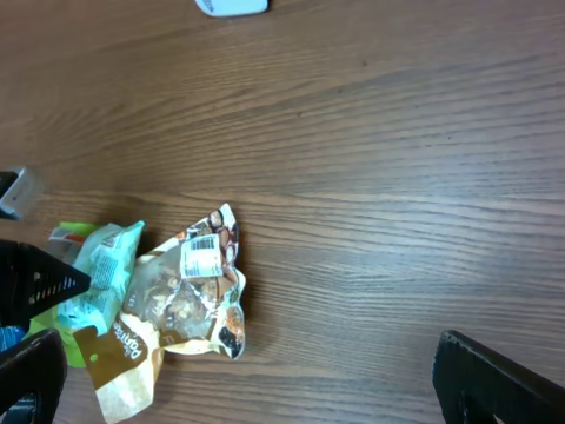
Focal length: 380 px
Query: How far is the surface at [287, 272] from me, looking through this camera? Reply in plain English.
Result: From the lens, the surface at [287, 272] is about 38 cm away.
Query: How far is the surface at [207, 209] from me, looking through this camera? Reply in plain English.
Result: From the lens, the surface at [207, 209] is about 42 cm away.
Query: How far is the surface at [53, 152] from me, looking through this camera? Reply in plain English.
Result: From the lens, the surface at [53, 152] is about 52 cm away.
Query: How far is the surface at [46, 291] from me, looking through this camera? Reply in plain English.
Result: From the lens, the surface at [46, 291] is about 32 cm away.
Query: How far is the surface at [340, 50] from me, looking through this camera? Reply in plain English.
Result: From the lens, the surface at [340, 50] is about 40 cm away.
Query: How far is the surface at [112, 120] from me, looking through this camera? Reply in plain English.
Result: From the lens, the surface at [112, 120] is about 49 cm away.
